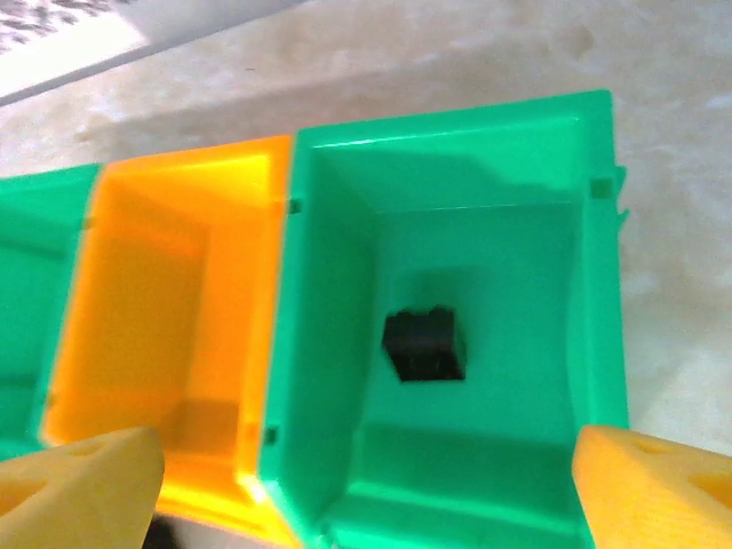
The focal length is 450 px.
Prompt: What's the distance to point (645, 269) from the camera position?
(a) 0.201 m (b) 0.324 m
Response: (a)

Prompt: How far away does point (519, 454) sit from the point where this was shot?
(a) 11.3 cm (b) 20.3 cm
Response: (b)

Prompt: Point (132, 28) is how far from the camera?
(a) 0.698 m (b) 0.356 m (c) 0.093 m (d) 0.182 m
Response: (b)

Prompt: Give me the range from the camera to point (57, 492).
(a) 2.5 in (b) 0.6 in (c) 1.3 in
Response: (a)

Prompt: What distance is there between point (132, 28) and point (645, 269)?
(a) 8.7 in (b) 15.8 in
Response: (b)

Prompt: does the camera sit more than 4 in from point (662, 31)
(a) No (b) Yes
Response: (b)

